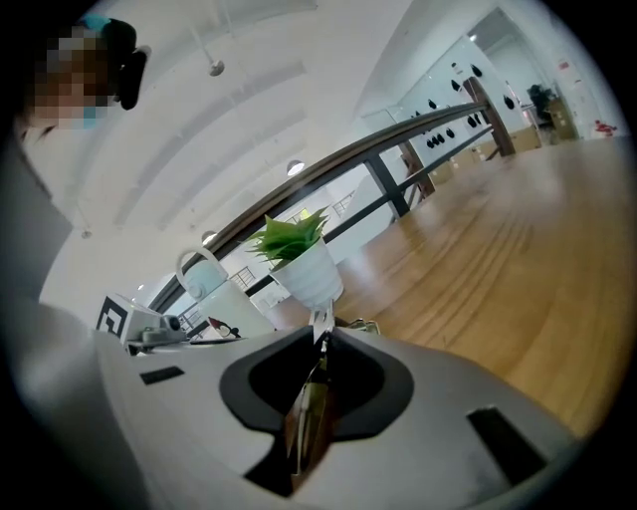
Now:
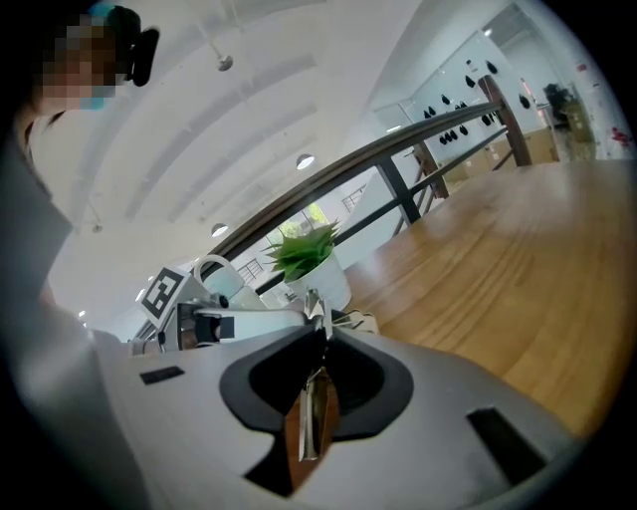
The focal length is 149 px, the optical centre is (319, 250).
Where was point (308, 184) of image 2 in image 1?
[297, 180]
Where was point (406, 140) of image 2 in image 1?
[394, 138]
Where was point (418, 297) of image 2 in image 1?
[415, 280]
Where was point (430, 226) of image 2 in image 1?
[421, 215]
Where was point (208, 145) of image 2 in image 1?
[198, 151]
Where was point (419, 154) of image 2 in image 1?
[407, 158]
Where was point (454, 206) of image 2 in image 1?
[444, 195]
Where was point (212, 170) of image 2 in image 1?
[202, 177]
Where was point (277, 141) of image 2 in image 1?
[267, 148]
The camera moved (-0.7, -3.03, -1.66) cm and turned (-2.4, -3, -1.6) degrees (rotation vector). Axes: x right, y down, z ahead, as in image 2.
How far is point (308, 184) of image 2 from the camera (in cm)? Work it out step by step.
In image 1: (297, 180)
Lens distortion: small
With the camera's turn undone = (297, 180) rotated by (2.4, 3, 1.6) degrees = (307, 172)
Parallax in y = 172 - 184 = -12 px
Pixels from centre = 172 - 250 = -78 px
Depth = (focal length * move down - pixels from centre * move ahead) / parallax = (149 * (-3.03) - (-78) * (-1.66)) / (-12) = (-451.47 - 129.48) / (-12) = -580.95 / (-12) = 48.4 cm
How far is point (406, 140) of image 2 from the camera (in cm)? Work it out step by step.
In image 1: (394, 138)
Lens distortion: too large to triangulate
Depth by eye: about 47.2 cm
